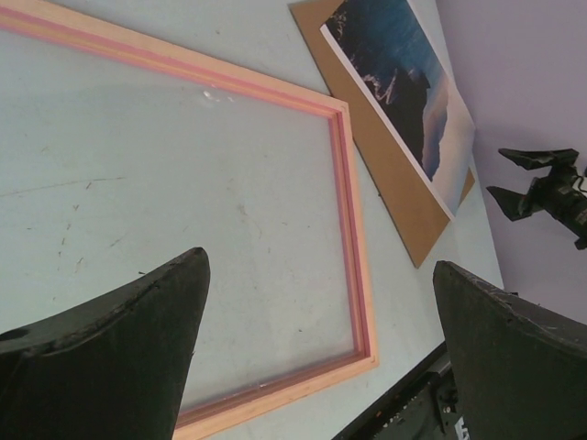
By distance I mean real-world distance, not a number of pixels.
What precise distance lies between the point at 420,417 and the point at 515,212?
40.0 cm

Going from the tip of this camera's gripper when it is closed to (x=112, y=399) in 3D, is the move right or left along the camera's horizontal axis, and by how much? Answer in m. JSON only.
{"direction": "left", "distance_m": 0.048}

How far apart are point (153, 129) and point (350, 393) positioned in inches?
14.08

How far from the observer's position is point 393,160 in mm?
591

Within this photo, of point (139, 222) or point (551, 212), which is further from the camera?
point (551, 212)

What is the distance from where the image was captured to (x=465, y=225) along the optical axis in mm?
723

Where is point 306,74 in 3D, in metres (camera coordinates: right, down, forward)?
(0.018, -0.184, 0.498)

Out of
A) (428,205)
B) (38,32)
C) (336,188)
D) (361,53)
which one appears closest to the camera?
(38,32)

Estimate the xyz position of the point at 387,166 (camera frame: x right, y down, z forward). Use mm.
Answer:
(141, -80, 578)

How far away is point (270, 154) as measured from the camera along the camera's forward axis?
437 millimetres

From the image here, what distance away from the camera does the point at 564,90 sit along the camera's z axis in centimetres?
70.4

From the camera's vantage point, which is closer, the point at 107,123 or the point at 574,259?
the point at 107,123

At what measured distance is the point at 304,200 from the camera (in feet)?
1.509

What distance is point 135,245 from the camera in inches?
12.87

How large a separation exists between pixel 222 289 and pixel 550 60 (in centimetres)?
75.0

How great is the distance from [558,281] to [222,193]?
742 millimetres

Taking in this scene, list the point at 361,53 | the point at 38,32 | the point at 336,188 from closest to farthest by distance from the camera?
the point at 38,32 < the point at 336,188 < the point at 361,53

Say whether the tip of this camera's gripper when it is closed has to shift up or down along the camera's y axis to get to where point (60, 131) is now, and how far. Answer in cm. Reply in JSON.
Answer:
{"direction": "up", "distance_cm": 8.4}

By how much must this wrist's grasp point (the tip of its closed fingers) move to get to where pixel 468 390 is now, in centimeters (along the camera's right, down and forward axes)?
(4.1, 3.1, -3.9)

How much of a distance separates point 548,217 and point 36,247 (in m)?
0.844

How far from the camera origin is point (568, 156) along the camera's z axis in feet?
2.102

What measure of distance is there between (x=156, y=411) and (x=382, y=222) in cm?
47.7

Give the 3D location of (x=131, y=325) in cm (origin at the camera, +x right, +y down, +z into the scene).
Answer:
(-3.7, 2.5, 9.4)

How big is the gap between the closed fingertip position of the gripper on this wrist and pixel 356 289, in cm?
34.6

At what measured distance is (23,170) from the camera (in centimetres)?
28.7

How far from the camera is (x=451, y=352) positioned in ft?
0.407

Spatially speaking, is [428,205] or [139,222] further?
[428,205]
